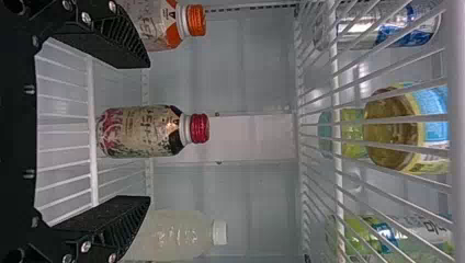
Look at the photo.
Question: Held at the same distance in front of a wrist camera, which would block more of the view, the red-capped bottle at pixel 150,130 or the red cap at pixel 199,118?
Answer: the red-capped bottle

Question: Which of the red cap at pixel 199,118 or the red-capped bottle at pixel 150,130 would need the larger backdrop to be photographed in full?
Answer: the red-capped bottle

